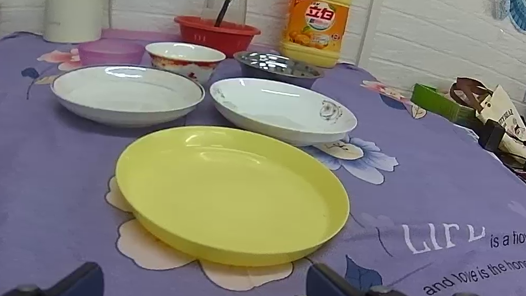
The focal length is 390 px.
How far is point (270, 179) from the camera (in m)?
0.346
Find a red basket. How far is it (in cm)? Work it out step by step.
Location: (230, 39)
Edges: (180, 31), (250, 43)
Span in the image = sqrt((250 - 180)^2 + (43 - 31)^2) = 71 px
True span: about 14.7 cm
Depth = focal length * true span / span in the image = 390 * 14.7 / 71 = 80.7 cm
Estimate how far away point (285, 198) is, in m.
0.320
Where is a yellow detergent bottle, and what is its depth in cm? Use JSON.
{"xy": [317, 12], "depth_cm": 82.1}
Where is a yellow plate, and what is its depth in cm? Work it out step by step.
Location: (224, 195)
Edges: (116, 175), (347, 218)
Span in the image = sqrt((347 - 116)^2 + (218 - 175)^2) = 235 px
True span: about 17.5 cm
Depth = focal length * true span / span in the image = 390 * 17.5 / 235 = 29.0 cm
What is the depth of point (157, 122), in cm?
38.7
